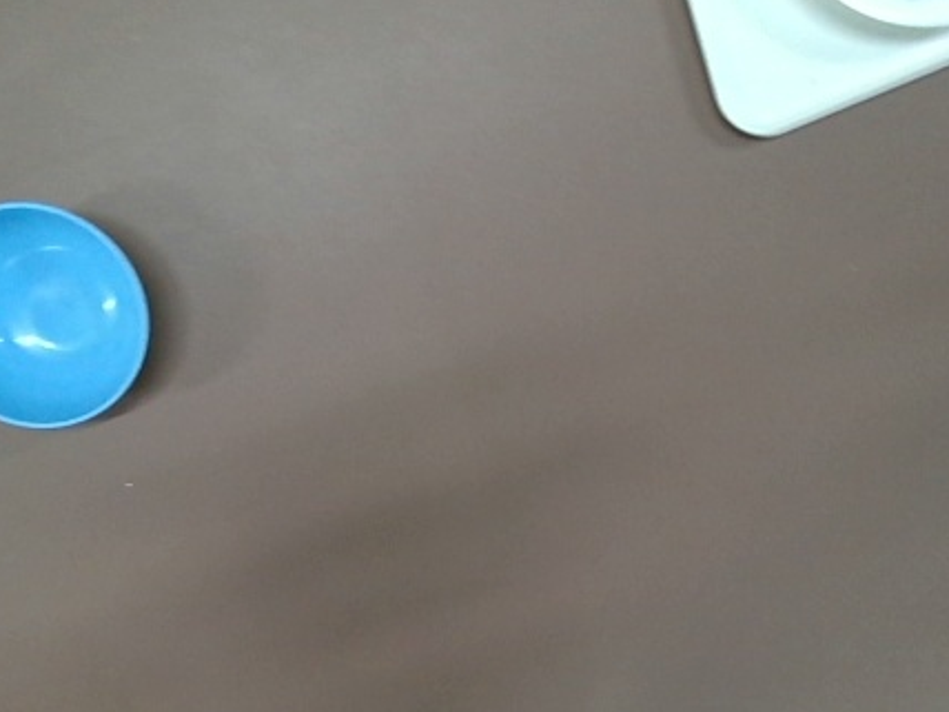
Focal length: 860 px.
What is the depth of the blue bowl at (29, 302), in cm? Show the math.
True size ≈ 13.7 cm
Edges: (32, 205), (32, 426)
Size in the image = 426 - 205 = 221 px
Depth = focal length × true size / size in the image = 860 × 13.7 / 221 = 53.3 cm
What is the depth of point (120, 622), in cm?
62.4
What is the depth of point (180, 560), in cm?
61.5
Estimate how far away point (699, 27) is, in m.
0.548
